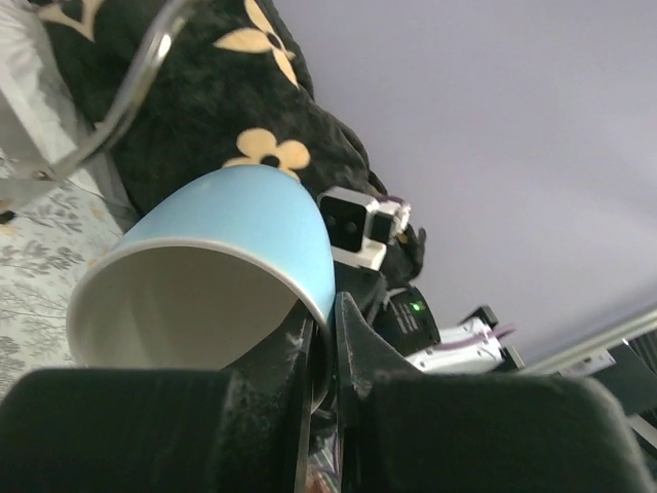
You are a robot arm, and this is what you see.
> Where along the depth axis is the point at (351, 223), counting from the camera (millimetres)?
306mm
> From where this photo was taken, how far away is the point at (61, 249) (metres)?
0.419m
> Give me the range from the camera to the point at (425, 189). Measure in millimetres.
782mm
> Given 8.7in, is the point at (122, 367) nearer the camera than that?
yes
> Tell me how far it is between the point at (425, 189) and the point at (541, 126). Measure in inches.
9.5in
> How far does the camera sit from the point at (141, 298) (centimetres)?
14.4cm
